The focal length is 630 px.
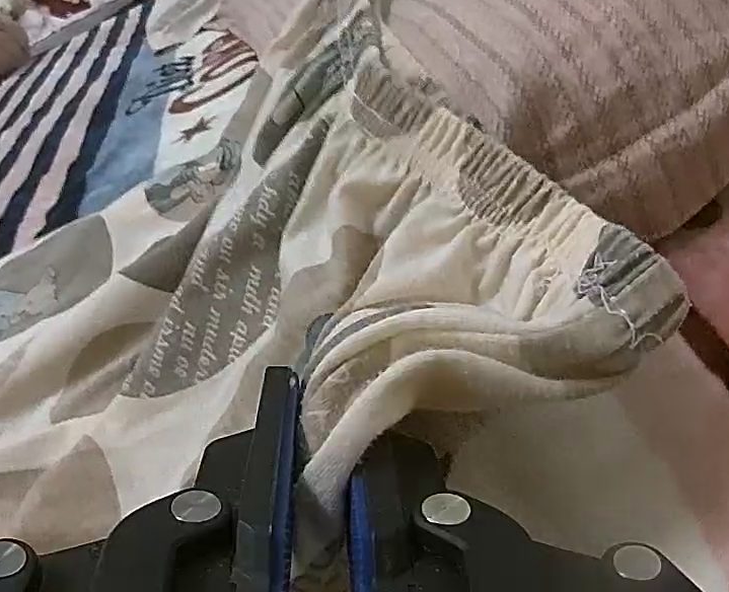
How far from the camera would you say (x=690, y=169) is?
0.189m

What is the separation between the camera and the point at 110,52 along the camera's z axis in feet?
2.906

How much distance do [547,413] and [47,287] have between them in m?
0.290

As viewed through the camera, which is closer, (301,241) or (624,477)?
(624,477)

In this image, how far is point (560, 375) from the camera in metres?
0.109

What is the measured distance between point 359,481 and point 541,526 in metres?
0.080

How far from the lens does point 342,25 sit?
25.2 cm

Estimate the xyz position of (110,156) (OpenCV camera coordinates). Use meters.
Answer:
(-0.213, -0.115, 0.484)

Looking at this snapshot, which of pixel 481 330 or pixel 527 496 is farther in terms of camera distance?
pixel 527 496

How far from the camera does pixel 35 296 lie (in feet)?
1.092

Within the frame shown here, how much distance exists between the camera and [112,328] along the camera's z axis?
0.853 feet

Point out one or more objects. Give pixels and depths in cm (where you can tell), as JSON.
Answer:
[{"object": "elastic waistband", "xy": [485, 188]}, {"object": "striped pillow", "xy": [627, 25], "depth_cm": 18.4}]

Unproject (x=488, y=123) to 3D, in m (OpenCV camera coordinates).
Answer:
(0.039, -0.053, 0.186)

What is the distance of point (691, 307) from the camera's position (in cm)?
18.1

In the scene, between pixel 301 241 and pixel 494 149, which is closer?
pixel 494 149

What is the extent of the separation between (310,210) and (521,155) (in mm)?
70

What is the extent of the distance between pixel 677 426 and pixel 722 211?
0.305ft

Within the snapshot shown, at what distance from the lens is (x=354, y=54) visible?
225mm
